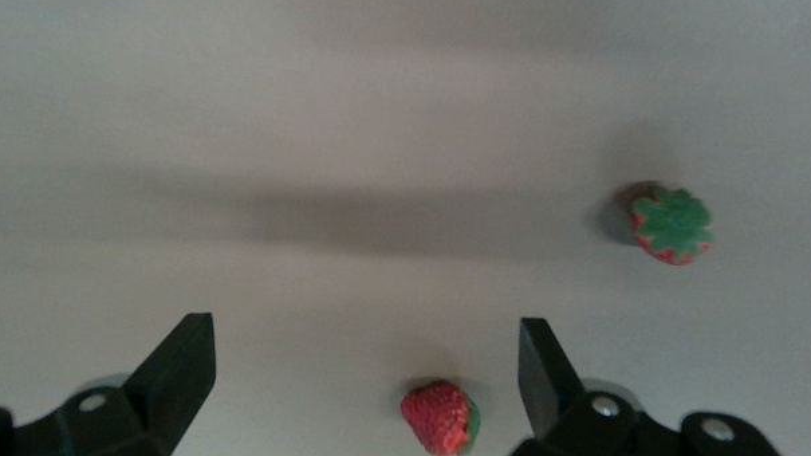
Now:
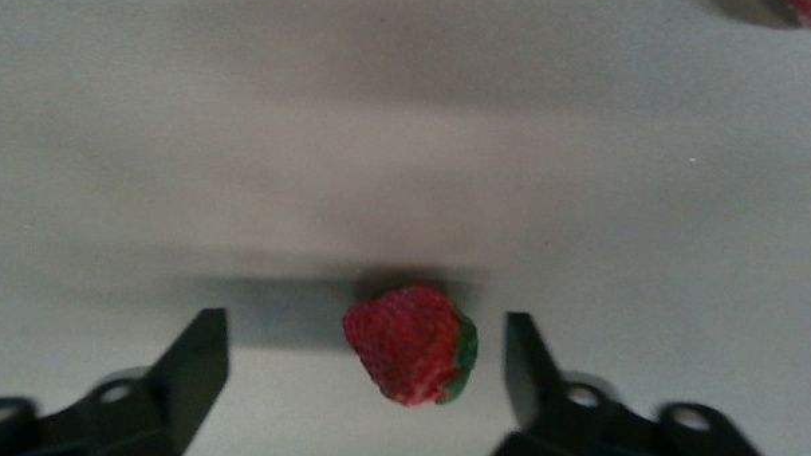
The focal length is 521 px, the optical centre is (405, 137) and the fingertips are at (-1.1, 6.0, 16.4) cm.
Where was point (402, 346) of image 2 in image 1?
[438, 426]
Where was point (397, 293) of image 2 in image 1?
[432, 390]
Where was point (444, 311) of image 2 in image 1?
[460, 403]
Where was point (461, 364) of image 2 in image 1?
[471, 434]
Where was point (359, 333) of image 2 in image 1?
[412, 416]
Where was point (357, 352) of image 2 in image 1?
[411, 426]
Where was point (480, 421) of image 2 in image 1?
out of view
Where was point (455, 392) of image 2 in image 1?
[468, 449]
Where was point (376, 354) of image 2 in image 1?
[423, 430]
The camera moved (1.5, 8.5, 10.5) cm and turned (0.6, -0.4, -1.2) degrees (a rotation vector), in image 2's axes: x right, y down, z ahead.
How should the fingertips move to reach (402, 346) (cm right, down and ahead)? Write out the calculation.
Same point in image 1: (438, 426)
Lens distortion: small
Corrected for the turn = (438, 426) rotated by (-0.6, 0.4, 1.2) degrees = (436, 434)
Disparity in y = 434 - 346 = 88 px
Pixels from centre = 434 - 137 = 297 px
Depth = (focal length * move down - pixels from centre * move ahead) / disparity = (521 * 8.5 - 297 * 10.5) / 88 = (4428.5 - 3118.5) / 88 = 1310 / 88 = 14.9 cm
Right of the camera = (x - centre x) * depth / focal length = (402 - 405) * 14.9 / 521 = -0.1 cm
Down from the camera = (y - centre y) * depth / focal length = (346 - 137) * 14.9 / 521 = 6.0 cm
From the fingertips = (right, down, depth) - fingertips = (-0.1, 6.0, 14.9) - (-1.1, 6.0, 16.4) = (1.0, 0.0, -1.5) cm
Would closing now pinch that exact spot? yes
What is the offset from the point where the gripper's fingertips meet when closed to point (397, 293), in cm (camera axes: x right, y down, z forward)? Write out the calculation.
Same point in image 1: (432, 390)
Lens distortion: small
Corrected for the turn = (432, 390) rotated by (-0.6, 0.4, 1.2) degrees = (430, 397)
Disparity in y = 397 - 293 = 104 px
Pixels from centre = 397 - 137 = 260 px
Depth = (focal length * move down - pixels from centre * move ahead) / disparity = (521 * 8.5 - 260 * 10.5) / 104 = (4428.5 - 2730) / 104 = 1698.5 / 104 = 16.3 cm
Right of the camera = (x - centre x) * depth / focal length = (397 - 405) * 16.3 / 521 = -0.3 cm
Down from the camera = (y - centre y) * depth / focal length = (293 - 137) * 16.3 / 521 = 4.9 cm
From the fingertips = (right, down, depth) - fingertips = (-0.3, 4.9, 16.3) - (-1.1, 6.0, 16.4) = (0.8, -1.1, -0.1) cm
Would closing now pinch that exact spot? maybe
